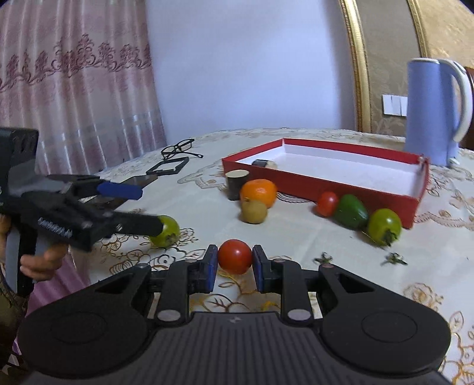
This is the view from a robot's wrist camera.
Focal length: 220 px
> From this photo, how wide is the small tan fruit @ 254,210? Roughly is fine.
approximately 29 millimeters
> Give the depth of the small red tomato @ 328,201 relative to the camera. Roughly is fine.
approximately 226 millimeters
> What is the distance between the larger green tomato @ 170,234 and the small tan fruit @ 254,210, measured point to point? Roughly is fine.
approximately 91 millimeters
